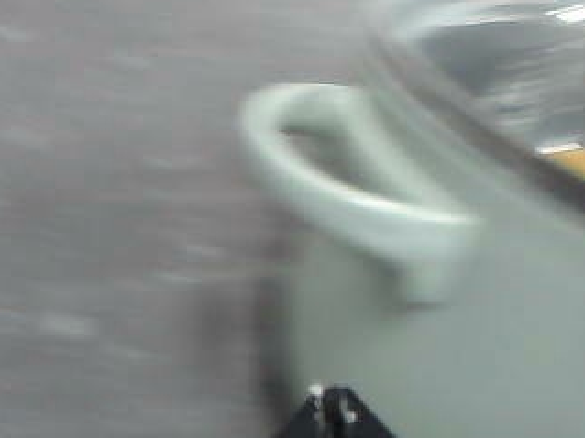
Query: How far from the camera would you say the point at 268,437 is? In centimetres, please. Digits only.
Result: 28
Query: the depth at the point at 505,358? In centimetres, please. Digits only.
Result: 19
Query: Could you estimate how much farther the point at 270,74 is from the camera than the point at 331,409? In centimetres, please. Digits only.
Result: 43
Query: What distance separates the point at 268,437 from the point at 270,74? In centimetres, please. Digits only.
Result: 32
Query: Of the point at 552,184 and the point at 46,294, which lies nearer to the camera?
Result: point at 552,184
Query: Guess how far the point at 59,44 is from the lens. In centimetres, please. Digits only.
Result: 53
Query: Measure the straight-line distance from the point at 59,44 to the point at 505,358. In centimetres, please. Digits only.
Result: 42
